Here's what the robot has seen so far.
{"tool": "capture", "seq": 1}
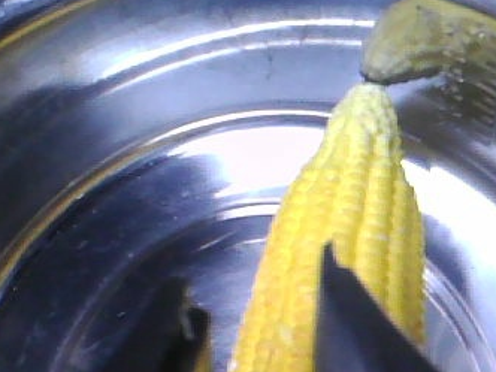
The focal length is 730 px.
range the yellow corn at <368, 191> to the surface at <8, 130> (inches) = 4
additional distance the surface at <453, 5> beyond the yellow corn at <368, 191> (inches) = 1
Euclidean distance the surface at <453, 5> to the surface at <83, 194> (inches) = 5
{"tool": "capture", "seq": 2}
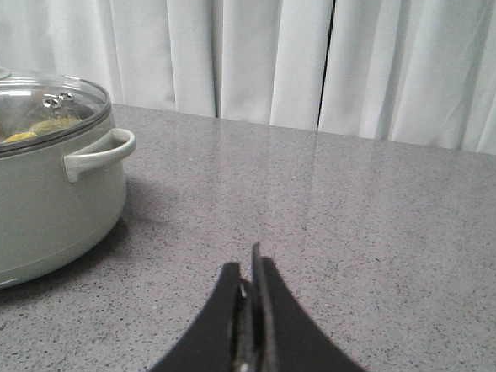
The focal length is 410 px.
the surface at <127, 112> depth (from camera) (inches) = 32
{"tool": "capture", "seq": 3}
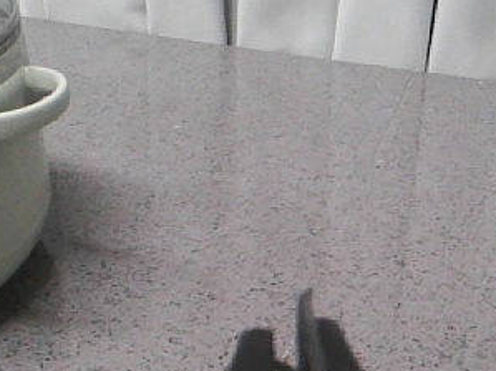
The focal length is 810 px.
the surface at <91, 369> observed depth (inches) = 15
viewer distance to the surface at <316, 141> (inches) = 25
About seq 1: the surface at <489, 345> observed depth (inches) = 8
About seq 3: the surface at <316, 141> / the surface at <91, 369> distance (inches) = 11
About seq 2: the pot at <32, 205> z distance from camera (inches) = 13
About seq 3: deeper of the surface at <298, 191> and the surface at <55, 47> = surface at <55, 47>
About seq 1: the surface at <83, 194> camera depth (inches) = 9
